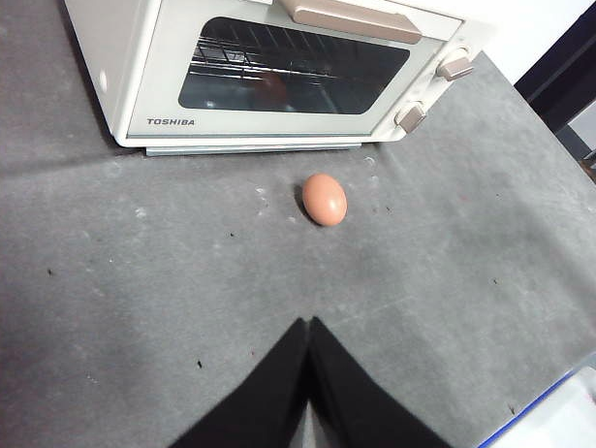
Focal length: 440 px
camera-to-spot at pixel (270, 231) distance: 17.0 in
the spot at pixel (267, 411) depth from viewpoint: 3.0 in
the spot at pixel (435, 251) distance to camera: 21.0 in
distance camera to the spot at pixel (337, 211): 17.9 in
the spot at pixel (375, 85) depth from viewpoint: 18.2 in
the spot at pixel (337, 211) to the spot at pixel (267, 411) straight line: 15.1 in
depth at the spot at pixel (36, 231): 13.0 in
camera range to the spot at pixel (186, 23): 11.9 in
